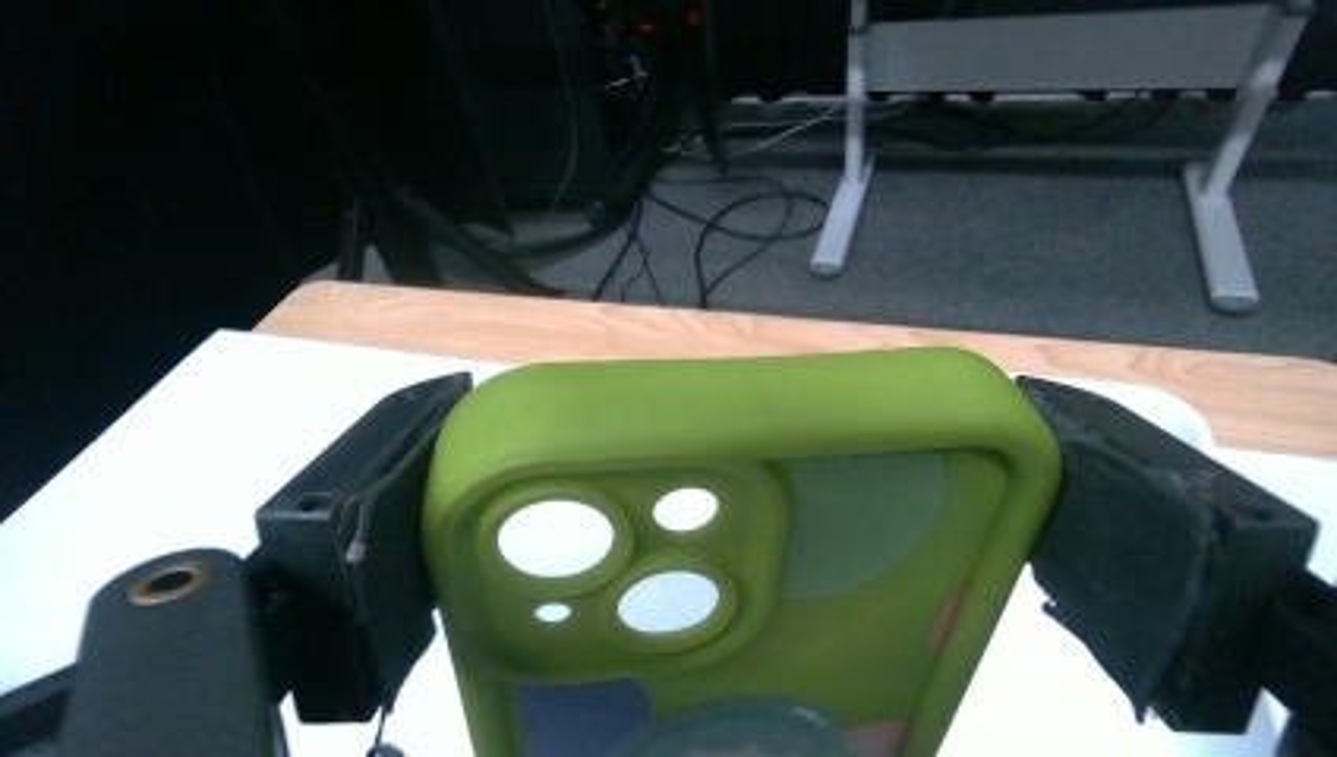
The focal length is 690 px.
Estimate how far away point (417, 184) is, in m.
1.556
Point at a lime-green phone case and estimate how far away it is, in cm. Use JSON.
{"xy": [729, 534], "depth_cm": 7.7}
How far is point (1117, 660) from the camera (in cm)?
7.5
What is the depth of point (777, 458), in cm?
7.2
